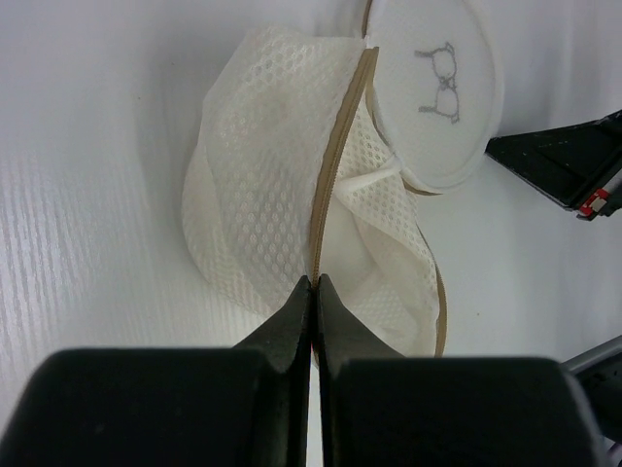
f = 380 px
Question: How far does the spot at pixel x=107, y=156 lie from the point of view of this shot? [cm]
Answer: 19.7 cm.

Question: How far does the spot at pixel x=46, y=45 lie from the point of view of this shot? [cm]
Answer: 17.9 cm.

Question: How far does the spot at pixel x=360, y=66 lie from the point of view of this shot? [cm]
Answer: 15.5 cm.

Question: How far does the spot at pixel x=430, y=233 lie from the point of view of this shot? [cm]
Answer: 31.1 cm.

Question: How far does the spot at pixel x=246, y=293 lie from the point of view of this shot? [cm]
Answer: 22.2 cm.

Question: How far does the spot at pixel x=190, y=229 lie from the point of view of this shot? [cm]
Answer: 21.2 cm.

